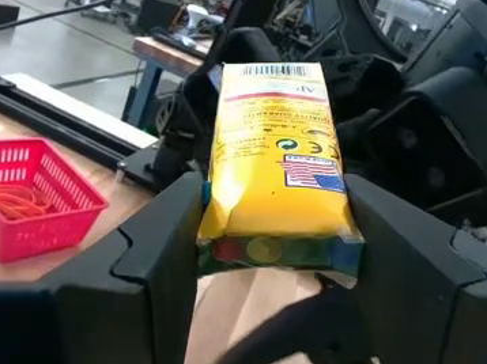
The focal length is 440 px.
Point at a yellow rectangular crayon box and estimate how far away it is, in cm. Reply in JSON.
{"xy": [276, 169], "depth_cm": 10.1}
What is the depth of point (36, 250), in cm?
43.1
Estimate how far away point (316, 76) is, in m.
0.13
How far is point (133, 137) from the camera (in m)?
0.78
